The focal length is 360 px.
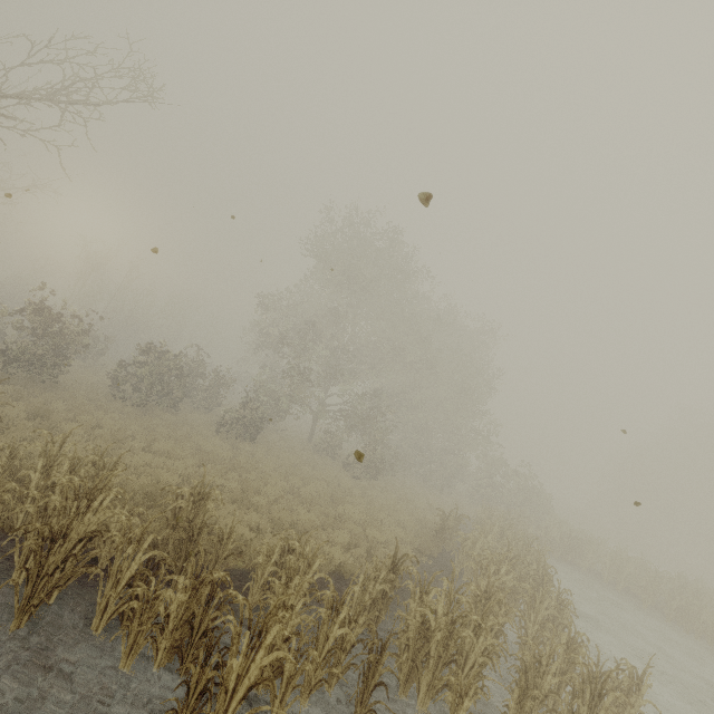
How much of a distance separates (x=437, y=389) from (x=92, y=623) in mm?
26303

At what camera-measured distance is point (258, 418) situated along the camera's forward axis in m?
19.5

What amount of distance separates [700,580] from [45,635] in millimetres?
33660

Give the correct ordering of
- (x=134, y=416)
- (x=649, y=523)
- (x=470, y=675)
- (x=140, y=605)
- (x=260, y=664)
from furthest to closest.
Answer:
(x=649, y=523) → (x=134, y=416) → (x=470, y=675) → (x=140, y=605) → (x=260, y=664)

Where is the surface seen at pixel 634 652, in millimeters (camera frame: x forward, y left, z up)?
(11914, -9252, -9848)

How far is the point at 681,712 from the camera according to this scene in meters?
9.20

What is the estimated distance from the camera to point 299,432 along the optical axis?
30641 millimetres

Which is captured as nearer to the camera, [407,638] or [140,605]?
[140,605]

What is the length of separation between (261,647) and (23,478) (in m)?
7.01

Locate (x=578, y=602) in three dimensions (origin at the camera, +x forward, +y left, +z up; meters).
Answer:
(14.78, -9.17, -10.19)

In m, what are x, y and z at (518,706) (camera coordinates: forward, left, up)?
(5.65, -2.55, -5.54)

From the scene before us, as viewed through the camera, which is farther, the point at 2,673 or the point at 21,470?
the point at 21,470

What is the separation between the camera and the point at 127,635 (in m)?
4.91

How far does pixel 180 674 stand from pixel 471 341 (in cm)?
3062

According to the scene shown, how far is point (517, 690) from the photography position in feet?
18.5

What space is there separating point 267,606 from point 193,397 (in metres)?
19.3

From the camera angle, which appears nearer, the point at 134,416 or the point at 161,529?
the point at 161,529

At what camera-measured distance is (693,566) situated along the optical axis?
34500 millimetres

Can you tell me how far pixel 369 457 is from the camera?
21.5 m

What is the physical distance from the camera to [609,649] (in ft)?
37.2

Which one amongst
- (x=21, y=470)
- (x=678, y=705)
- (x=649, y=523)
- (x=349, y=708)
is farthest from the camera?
(x=649, y=523)
